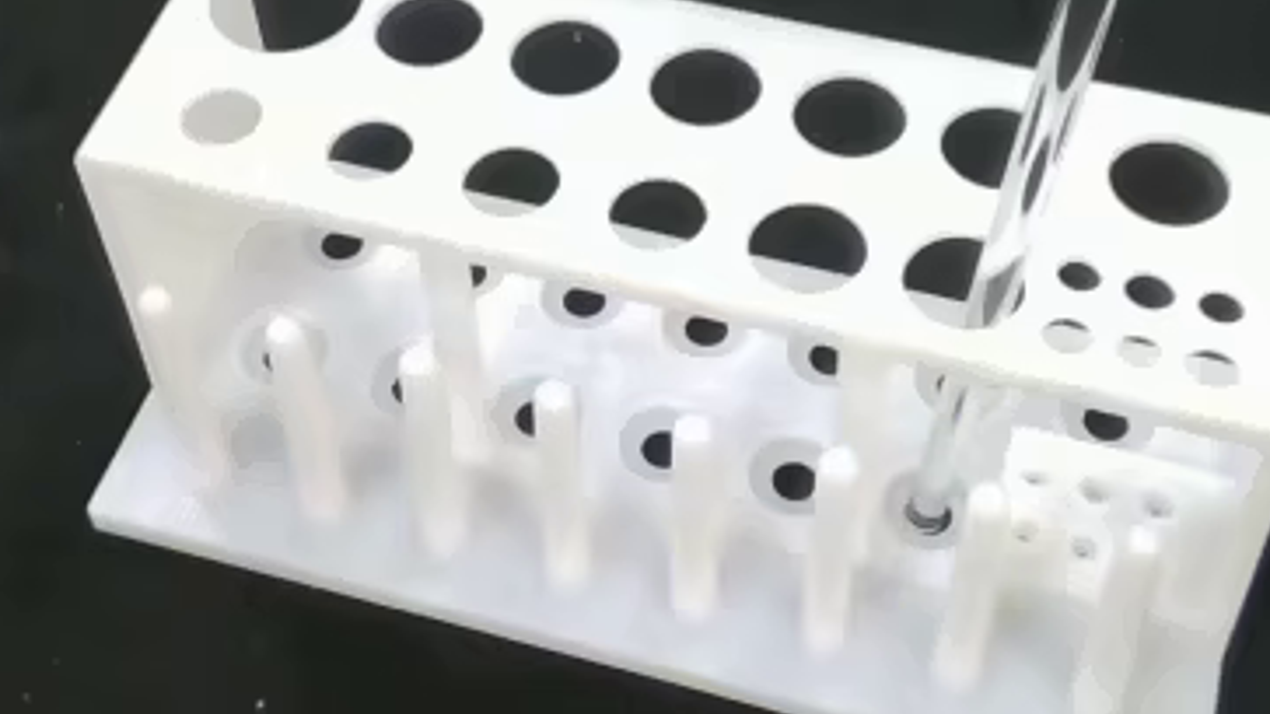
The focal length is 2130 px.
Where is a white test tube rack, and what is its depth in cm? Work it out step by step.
Location: (414, 400)
Edges: (600, 658), (759, 20)
Size in pixels = sqrt((759 - 600)^2 + (658 - 20)^2) = 658 px
Real size ≈ 13.1 cm
Distance from the camera = focal length * real size / size in pixels = 2130 * 13.1 / 658 = 42.4 cm
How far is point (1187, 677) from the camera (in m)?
0.414
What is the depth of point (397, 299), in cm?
48.3
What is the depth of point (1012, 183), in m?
0.338
